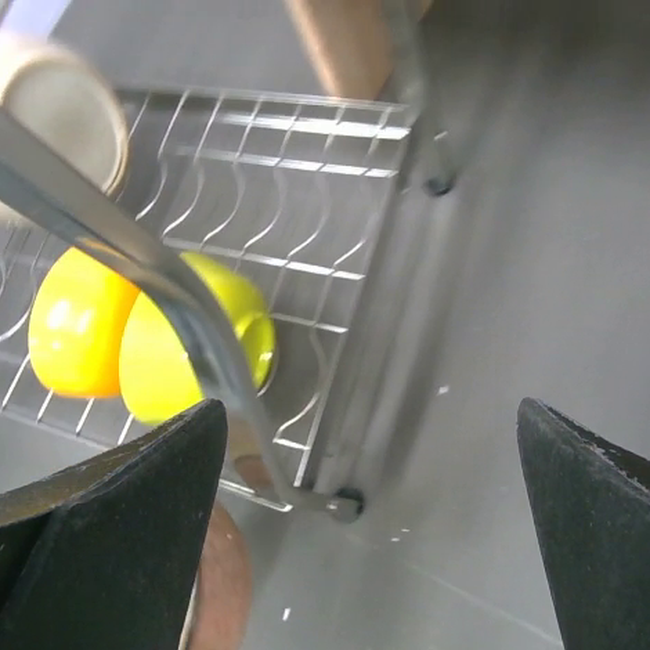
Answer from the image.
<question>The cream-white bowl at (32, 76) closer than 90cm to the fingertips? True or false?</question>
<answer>True.</answer>
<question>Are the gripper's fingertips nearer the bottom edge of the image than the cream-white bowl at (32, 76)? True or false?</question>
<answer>True.</answer>
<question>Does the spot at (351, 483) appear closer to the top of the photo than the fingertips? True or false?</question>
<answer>False.</answer>
